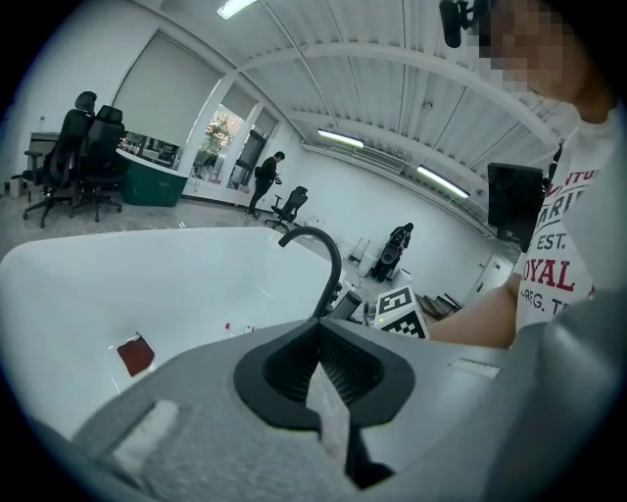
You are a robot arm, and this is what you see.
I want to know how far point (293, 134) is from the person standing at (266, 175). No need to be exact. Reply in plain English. The estimated distance from the person standing at (266, 175) to point (293, 134) is 190 cm.
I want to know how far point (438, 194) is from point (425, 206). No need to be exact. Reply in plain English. The estimated distance from point (425, 206) to point (438, 194) is 53 cm.
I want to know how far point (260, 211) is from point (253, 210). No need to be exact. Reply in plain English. The estimated distance from point (253, 210) to point (260, 211) is 94 cm.
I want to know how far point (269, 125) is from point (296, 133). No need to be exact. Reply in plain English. The estimated distance from point (296, 133) to point (269, 125) is 94 cm.
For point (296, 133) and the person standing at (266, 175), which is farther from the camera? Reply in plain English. Comparing point (296, 133) with the person standing at (266, 175), the object at greater depth is point (296, 133).
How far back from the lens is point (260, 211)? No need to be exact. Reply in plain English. From the look of it, point (260, 211) is 428 cm from the camera.
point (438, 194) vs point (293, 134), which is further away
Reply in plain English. Of the two, point (438, 194) and point (293, 134), the farther is point (293, 134).
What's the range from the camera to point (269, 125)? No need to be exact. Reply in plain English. The camera depth at point (269, 125) is 318 cm.
